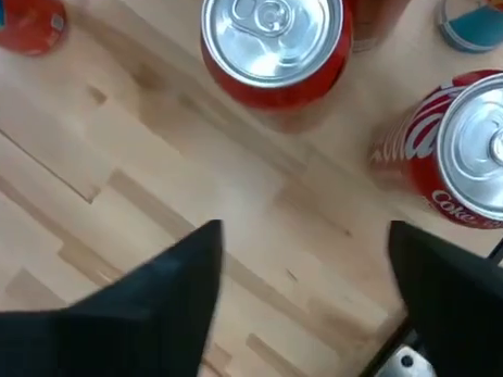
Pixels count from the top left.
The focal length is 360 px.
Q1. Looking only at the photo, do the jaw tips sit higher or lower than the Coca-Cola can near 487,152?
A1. lower

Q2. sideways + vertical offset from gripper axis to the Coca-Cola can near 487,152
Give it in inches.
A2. right: 2.5 in, up: 0.8 in

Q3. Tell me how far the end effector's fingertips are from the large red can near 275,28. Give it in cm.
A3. 8.0 cm

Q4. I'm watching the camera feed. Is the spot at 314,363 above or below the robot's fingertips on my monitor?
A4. below

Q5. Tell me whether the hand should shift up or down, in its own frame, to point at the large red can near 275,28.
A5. up

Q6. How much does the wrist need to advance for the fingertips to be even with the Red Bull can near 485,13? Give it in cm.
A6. 11.7 cm

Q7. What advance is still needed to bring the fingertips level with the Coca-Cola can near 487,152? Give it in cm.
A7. 2.6 cm

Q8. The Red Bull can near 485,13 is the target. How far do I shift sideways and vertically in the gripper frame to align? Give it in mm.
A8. right: 101 mm, up: 73 mm

